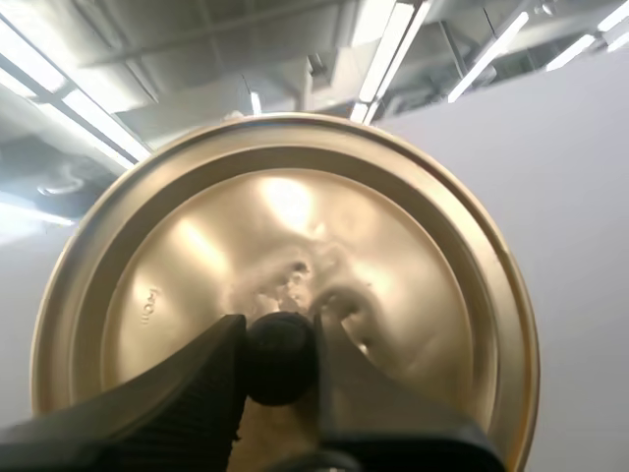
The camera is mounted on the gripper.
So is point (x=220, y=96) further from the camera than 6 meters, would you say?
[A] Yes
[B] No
B
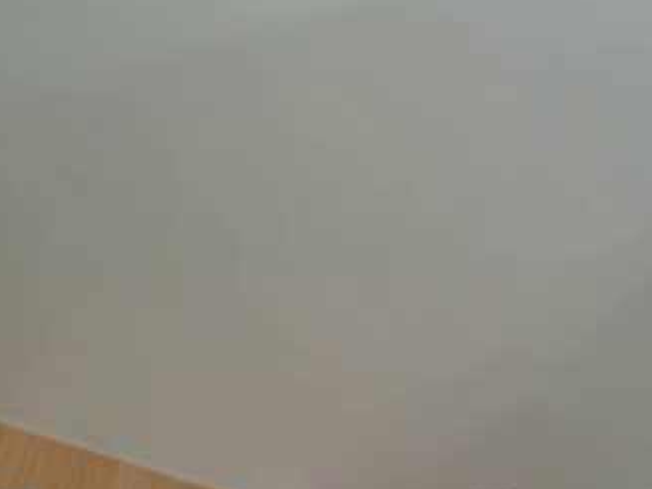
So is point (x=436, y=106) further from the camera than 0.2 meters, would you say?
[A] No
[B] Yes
B
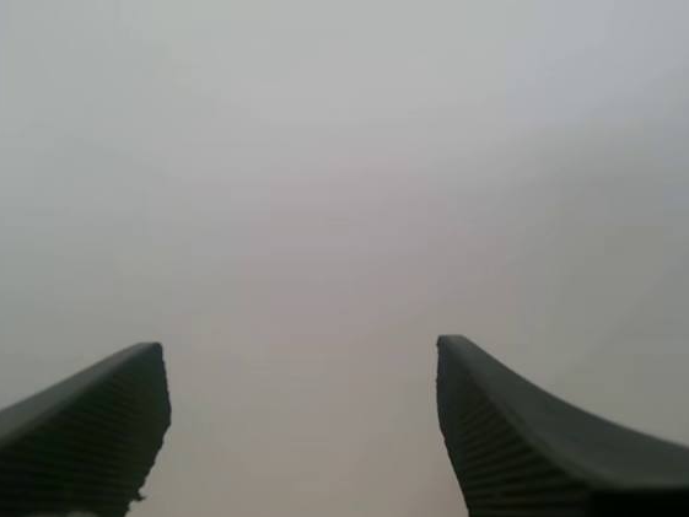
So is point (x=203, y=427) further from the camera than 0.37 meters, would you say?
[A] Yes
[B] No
A
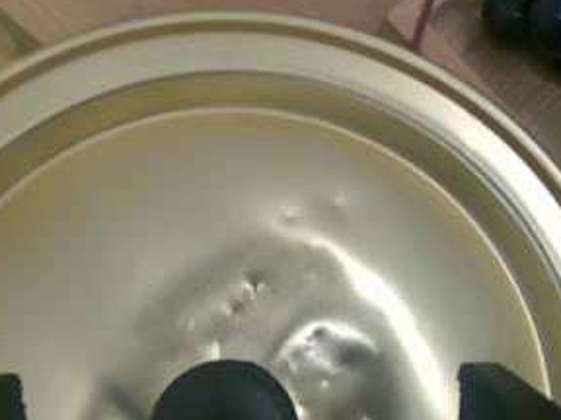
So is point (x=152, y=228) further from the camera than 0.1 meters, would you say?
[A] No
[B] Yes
B
